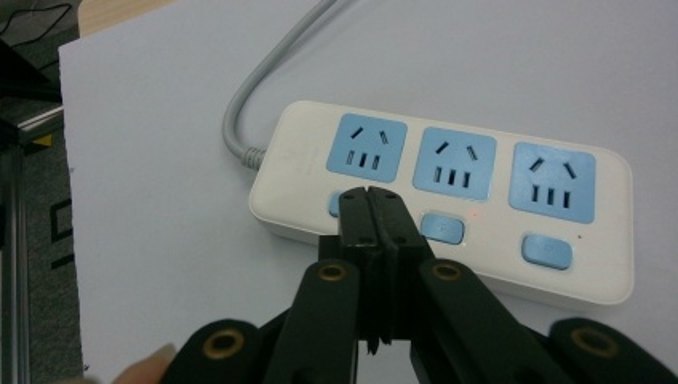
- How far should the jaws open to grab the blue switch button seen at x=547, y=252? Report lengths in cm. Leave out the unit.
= 1.2
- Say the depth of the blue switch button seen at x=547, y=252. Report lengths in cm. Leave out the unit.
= 14.0
